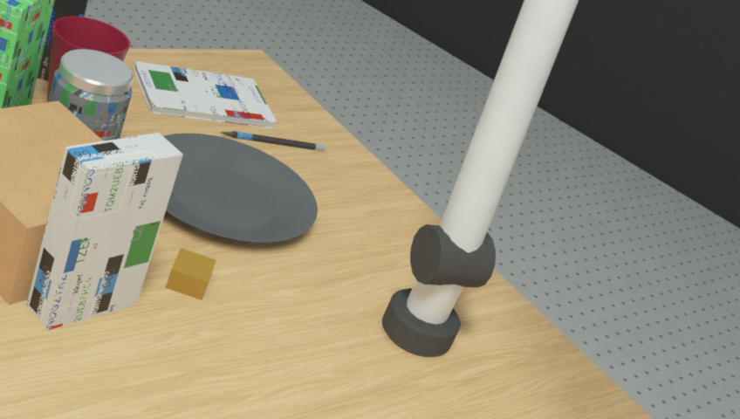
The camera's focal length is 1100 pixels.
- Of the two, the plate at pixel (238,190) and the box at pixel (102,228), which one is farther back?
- the plate
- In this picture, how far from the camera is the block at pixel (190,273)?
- 42.8 inches
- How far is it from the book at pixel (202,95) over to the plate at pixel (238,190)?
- 8.3 inches
